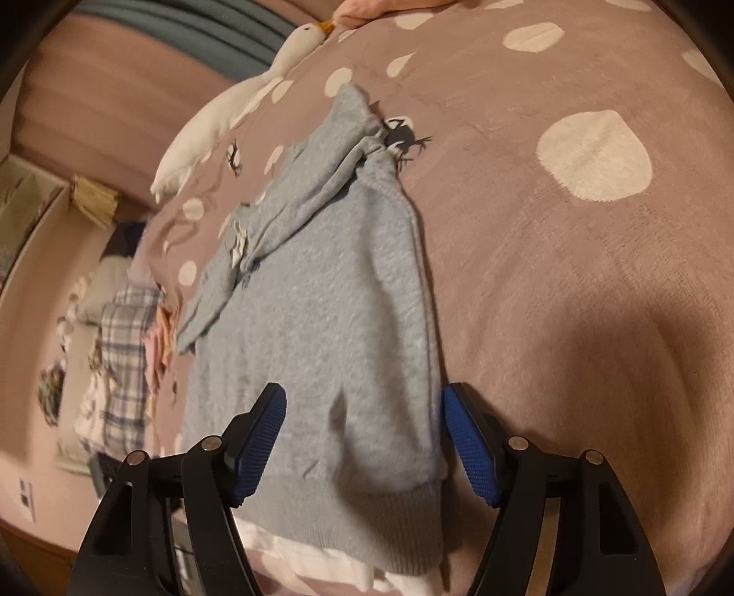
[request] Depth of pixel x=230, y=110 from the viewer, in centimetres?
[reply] Approximately 60.2 centimetres.
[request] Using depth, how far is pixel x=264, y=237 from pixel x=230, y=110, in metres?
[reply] It comes to 0.689 metres.
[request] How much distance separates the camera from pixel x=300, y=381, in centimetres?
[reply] Looks like 17.2 centimetres.
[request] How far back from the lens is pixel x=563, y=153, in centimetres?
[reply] The depth is 9.9 centimetres.
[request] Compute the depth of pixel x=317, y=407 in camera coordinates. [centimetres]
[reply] Somewhere near 15.0 centimetres.
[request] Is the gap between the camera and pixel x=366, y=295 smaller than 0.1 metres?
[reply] no
